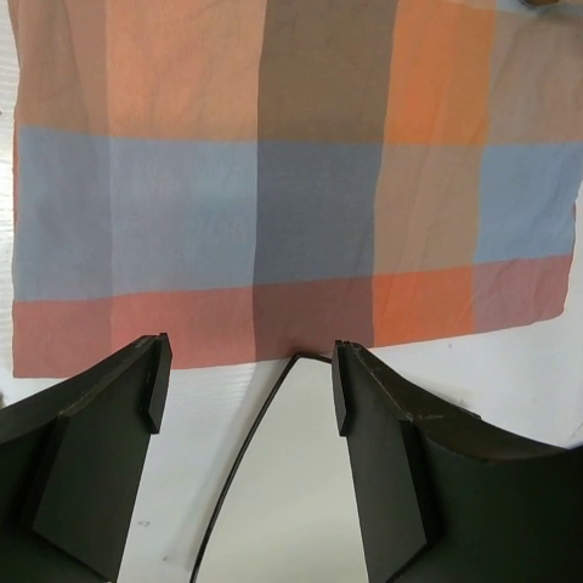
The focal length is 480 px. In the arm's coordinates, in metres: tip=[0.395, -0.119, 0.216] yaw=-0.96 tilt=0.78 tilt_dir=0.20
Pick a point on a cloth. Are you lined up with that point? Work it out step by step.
Cloth: at (258, 179)
Going straight down, the gripper lands at: (158, 272)
Gap right in the image ≈ 0.071 m
Gap up in the image ≈ 0.063 m
Image right, in the arm's axes = (cos(yaw), sin(yaw)) = (cos(-0.96), sin(-0.96)) = (0.574, -0.819)
Image up, in the arm's axes = (-sin(yaw), cos(yaw)) = (0.819, 0.574)
Move = gap right × image right + gap up × image up = 0.071 × (0.574, -0.819) + 0.063 × (0.819, 0.574) = (0.092, -0.022) m
Target = tip + move = (0.395, -0.119) + (0.092, -0.022) = (0.487, -0.141) m
Distance to move = √(0.092² + (-0.022)²) = 0.095 m
Lined up (within 0.02 m)? 0.095 ≥ 0.02, so no
